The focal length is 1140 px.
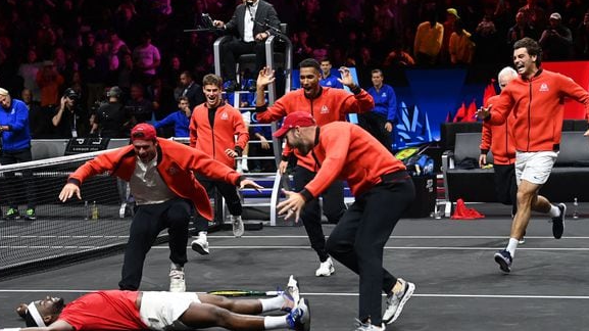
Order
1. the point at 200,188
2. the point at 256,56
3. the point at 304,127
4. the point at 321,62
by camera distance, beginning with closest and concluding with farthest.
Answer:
the point at 304,127 < the point at 200,188 < the point at 256,56 < the point at 321,62

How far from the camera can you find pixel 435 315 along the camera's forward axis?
9.53 m

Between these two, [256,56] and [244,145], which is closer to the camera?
[244,145]

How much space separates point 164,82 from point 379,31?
458 centimetres

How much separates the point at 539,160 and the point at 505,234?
152 inches

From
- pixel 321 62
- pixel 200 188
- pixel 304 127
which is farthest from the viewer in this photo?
pixel 321 62

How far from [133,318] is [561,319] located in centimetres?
344

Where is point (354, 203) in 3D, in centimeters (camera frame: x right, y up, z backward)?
(47, -30, -889)

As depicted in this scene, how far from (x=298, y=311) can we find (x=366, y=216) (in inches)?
34.7

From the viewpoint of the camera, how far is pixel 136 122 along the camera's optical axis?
850 inches

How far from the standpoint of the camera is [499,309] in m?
9.75

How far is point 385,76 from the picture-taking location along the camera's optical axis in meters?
22.1

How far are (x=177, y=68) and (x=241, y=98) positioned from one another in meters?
5.72

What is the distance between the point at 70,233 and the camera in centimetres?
1698

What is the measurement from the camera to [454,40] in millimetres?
22017

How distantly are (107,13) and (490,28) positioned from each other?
8893 mm

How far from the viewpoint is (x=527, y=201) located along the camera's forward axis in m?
11.8

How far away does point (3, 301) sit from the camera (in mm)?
10809

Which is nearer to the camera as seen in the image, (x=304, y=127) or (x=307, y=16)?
(x=304, y=127)

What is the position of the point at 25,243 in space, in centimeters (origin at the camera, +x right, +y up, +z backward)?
(-375, -109, -1584)

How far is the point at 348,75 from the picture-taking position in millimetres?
11270

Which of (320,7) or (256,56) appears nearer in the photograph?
(256,56)

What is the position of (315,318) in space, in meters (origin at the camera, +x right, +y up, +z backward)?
(0.18, -1.27, -9.49)
